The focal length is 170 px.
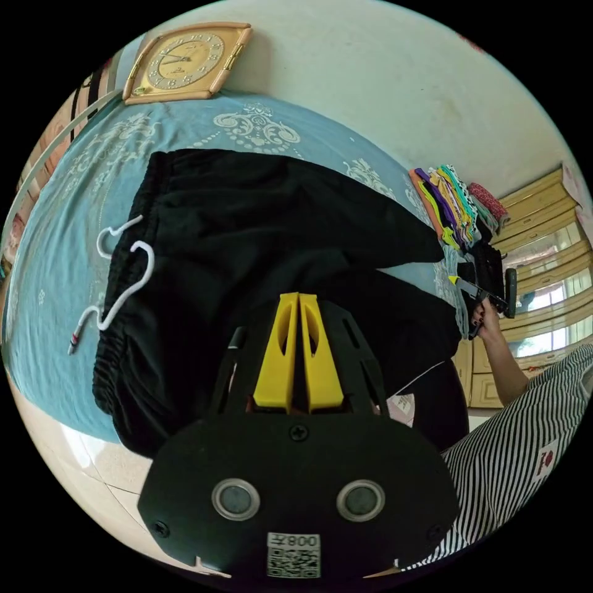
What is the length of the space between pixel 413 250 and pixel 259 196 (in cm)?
46.3

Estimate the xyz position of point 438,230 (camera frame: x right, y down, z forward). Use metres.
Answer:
(0.674, -0.336, 0.629)

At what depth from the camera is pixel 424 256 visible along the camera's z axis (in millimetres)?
484

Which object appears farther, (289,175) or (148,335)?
(289,175)

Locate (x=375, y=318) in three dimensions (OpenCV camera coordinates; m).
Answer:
(0.149, 0.034, 0.310)

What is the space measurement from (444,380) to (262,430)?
0.635 m

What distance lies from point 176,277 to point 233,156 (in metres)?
0.253

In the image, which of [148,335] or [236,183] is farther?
[236,183]

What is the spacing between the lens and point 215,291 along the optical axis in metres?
0.185

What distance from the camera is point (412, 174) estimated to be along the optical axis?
2.190ft

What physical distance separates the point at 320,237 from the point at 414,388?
585 millimetres

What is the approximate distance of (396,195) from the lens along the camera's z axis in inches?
20.94

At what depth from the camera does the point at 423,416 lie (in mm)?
380

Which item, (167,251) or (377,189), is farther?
(377,189)

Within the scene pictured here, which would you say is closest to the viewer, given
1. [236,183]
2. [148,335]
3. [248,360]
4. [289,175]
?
[248,360]

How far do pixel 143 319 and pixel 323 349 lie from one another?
17.9 centimetres

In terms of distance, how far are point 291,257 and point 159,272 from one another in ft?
0.552

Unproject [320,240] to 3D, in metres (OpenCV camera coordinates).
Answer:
(0.038, -0.101, 0.283)

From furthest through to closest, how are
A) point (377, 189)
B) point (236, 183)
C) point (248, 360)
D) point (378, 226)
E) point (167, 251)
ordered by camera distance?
1. point (377, 189)
2. point (378, 226)
3. point (236, 183)
4. point (167, 251)
5. point (248, 360)

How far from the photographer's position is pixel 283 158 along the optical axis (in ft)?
0.952

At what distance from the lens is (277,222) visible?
9.85 inches

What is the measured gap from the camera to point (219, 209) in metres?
0.198

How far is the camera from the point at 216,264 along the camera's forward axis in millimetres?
187
